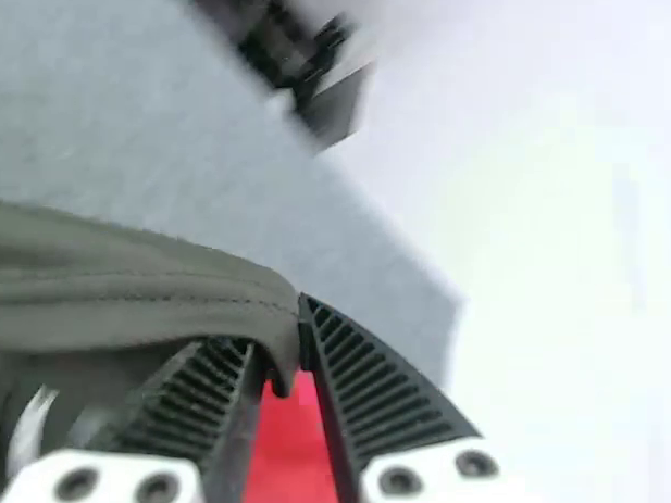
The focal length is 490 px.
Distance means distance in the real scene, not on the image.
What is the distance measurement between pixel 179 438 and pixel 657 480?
1.714 feet

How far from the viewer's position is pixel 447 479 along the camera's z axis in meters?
0.075

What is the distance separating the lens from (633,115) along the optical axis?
708mm

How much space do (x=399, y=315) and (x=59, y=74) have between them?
0.436 meters

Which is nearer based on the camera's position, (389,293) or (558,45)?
(389,293)

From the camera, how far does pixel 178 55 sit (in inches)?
17.74

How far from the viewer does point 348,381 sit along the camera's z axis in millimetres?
103

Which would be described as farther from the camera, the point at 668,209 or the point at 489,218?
the point at 489,218

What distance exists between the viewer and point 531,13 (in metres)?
1.026

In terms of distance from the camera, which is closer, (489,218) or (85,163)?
(85,163)

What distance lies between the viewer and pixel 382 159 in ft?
3.580

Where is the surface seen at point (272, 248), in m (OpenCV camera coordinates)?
(-0.061, -0.003, 0.477)

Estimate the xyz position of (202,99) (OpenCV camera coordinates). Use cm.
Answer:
(-12.4, -14.2, 45.8)

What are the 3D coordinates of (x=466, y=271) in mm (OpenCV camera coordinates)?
(197, 30, 751)

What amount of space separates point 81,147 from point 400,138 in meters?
0.823

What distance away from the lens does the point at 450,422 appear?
0.304 feet

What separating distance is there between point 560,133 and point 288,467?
2.243ft

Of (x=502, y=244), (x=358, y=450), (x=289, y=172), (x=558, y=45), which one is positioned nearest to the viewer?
(x=358, y=450)

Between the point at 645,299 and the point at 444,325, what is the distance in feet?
0.785

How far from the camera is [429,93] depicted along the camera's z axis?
3.651 ft

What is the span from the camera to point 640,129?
688mm

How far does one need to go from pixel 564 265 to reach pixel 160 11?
0.554 m

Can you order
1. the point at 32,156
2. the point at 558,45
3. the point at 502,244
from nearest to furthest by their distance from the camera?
the point at 32,156
the point at 502,244
the point at 558,45
